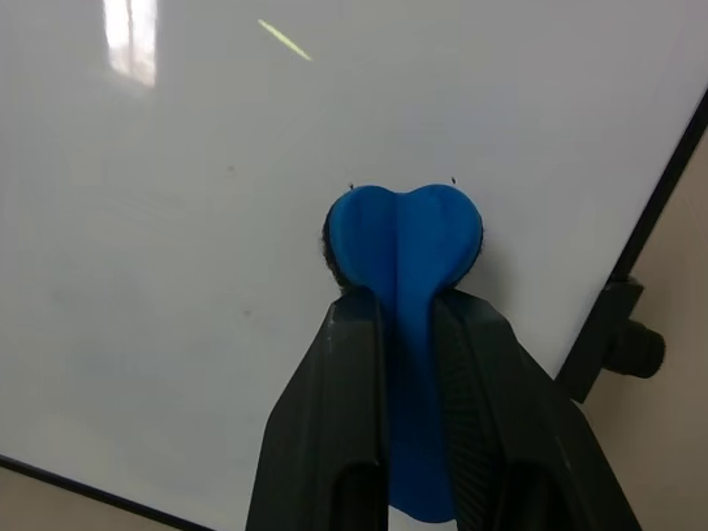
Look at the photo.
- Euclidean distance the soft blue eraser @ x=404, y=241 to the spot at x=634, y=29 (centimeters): 7
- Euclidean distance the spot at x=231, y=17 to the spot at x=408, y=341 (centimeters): 8
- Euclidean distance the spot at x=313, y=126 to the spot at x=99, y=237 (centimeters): 6
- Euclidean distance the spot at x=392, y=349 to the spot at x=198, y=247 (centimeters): 6
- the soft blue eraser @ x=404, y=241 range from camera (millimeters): 101
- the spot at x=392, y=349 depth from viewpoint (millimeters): 98
